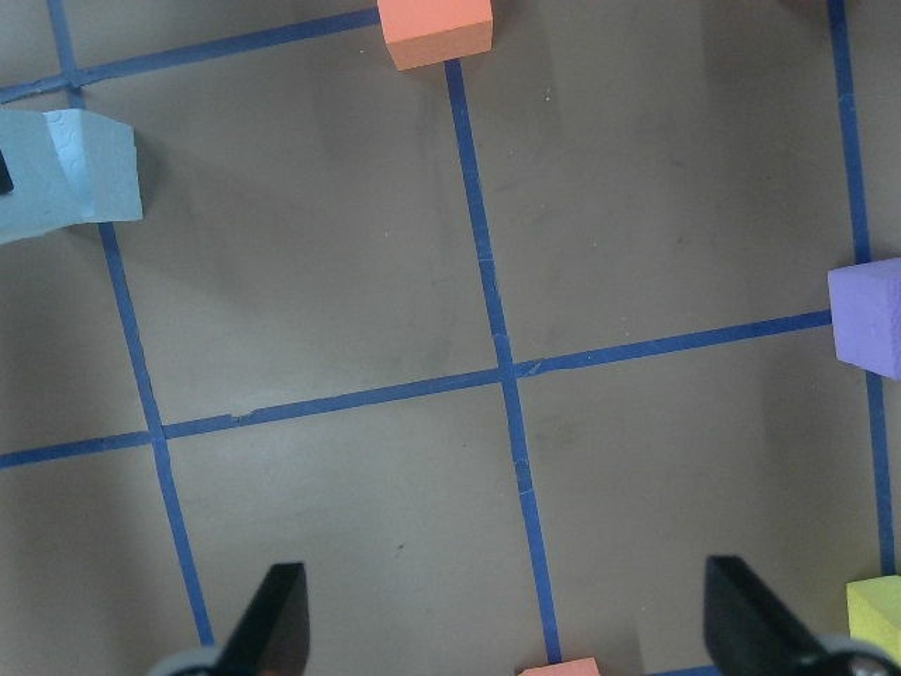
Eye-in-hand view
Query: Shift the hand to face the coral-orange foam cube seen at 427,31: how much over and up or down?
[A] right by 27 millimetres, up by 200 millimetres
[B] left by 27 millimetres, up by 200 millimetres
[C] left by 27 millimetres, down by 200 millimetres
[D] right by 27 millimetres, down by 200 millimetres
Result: [B] left by 27 millimetres, up by 200 millimetres
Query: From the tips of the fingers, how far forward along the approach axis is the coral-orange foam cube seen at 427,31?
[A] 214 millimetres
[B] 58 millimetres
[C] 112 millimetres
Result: [A] 214 millimetres
